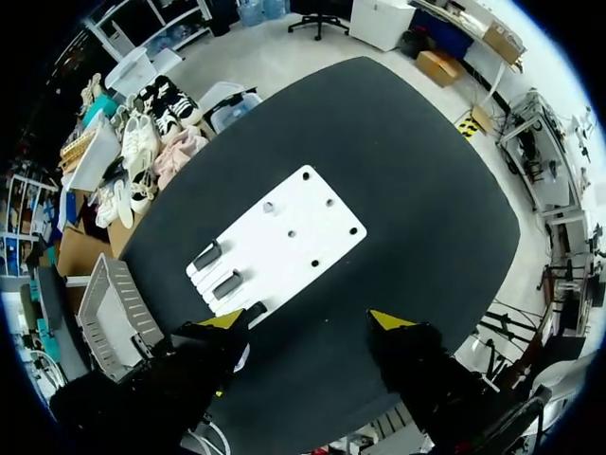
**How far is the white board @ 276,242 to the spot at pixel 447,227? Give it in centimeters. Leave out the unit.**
32.9

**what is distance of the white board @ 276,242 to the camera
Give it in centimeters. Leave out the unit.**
32.4

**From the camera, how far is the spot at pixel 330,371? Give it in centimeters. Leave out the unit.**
31.1

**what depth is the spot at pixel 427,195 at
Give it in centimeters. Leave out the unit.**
33.0

